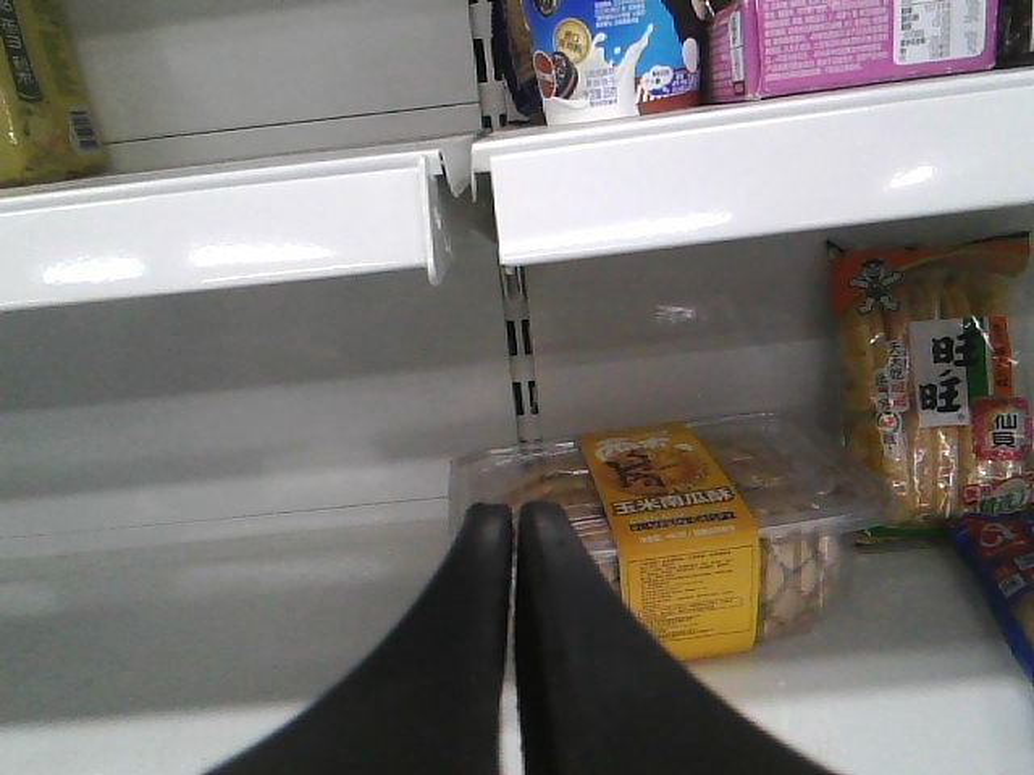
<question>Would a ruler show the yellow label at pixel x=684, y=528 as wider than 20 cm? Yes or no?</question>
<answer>No.</answer>
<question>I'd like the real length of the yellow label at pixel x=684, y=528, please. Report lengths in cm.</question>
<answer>Approx. 14.4 cm.</answer>
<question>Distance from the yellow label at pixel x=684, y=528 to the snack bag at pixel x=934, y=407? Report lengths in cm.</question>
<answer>Approx. 21.6 cm.</answer>
